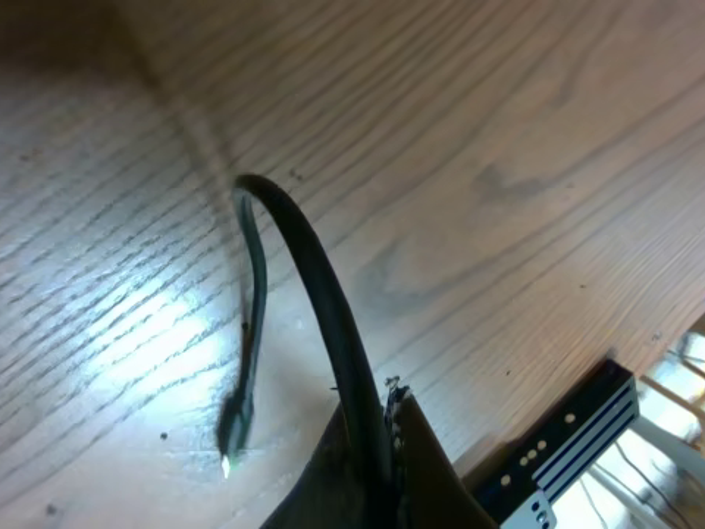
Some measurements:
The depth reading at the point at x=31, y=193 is 14 centimetres.
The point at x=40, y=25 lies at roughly 12 centimetres from the camera.
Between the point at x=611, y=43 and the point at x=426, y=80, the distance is 11 centimetres.
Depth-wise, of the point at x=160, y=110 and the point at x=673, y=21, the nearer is the point at x=160, y=110.
